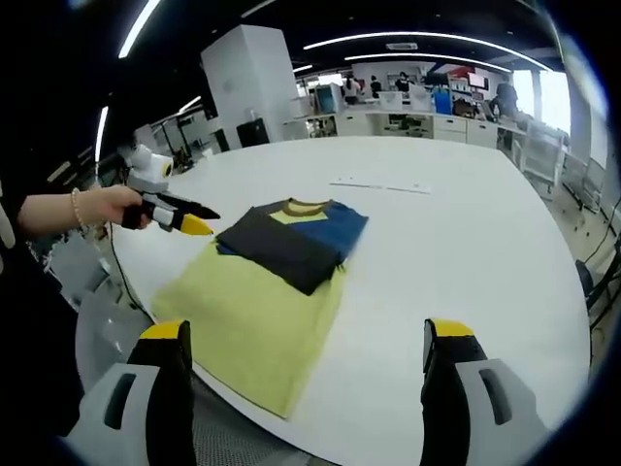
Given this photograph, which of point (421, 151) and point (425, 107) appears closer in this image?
point (421, 151)

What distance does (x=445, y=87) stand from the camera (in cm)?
323.3

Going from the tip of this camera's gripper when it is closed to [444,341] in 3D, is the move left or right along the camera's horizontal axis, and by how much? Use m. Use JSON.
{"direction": "right", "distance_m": 0.053}

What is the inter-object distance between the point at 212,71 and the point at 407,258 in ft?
12.40

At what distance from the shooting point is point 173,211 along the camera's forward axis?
0.868ft

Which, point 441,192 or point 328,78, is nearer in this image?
point 441,192

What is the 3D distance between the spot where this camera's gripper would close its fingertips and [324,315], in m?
0.15

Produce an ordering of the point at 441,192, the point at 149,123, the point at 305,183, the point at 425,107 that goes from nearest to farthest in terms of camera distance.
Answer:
the point at 441,192
the point at 305,183
the point at 425,107
the point at 149,123

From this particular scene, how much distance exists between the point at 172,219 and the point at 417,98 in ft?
8.26

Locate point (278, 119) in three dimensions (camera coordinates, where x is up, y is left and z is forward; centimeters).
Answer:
(171.6, 41.0, 274.5)

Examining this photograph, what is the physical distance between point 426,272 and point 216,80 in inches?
146.61

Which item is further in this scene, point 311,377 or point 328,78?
point 328,78

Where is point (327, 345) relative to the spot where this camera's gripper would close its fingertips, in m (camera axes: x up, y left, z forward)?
(-0.088, -0.016, 0.110)

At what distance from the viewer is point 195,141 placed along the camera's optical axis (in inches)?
183.94

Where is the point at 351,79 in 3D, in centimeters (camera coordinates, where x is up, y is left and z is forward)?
(350.1, -103.0, 360.8)

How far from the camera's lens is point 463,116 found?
143.2 centimetres

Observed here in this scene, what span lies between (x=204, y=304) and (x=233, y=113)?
10.911 feet

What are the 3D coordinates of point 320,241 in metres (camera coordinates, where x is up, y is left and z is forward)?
(-0.014, -0.027, 0.391)

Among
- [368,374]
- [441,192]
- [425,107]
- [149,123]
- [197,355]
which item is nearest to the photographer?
[368,374]

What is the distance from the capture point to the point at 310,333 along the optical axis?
0.838 feet

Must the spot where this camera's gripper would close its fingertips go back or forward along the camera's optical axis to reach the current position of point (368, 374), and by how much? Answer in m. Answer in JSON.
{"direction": "forward", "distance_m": 0.066}

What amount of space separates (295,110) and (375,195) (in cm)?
250.2

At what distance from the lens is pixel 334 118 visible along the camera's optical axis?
2222mm

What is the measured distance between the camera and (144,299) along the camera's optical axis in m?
0.37

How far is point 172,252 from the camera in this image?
501mm

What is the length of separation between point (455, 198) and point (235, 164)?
1087 mm

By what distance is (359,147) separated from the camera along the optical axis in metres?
0.85
